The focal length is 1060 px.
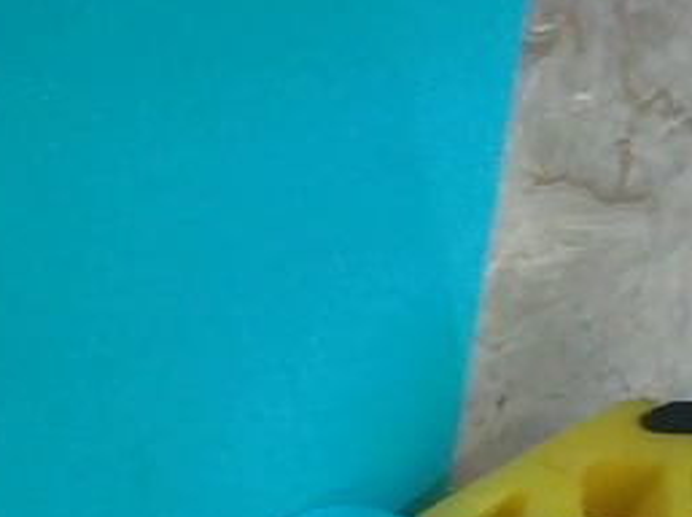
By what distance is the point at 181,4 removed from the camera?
8.4 cm

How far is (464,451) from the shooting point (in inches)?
5.60

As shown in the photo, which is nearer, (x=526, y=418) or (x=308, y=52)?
(x=308, y=52)

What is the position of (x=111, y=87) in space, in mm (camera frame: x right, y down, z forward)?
(-17, -13, 80)

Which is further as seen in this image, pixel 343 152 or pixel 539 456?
pixel 539 456

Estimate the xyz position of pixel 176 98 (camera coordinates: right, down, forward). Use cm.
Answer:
(-1.3, -1.3, 8.5)

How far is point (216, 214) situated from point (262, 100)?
1.1 centimetres

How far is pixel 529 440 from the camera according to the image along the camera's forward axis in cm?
16.0

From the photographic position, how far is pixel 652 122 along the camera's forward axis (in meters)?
0.170

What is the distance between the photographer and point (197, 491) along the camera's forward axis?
97mm

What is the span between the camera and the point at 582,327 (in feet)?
0.546

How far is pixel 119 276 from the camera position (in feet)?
0.277

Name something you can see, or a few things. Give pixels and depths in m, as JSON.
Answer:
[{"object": "sheet", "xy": [4, 184], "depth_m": 0.075}]

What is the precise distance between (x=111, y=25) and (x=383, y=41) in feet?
0.113

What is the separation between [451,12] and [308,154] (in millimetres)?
26

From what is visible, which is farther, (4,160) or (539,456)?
(539,456)

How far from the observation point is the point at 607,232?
166 mm

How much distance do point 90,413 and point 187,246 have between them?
16mm
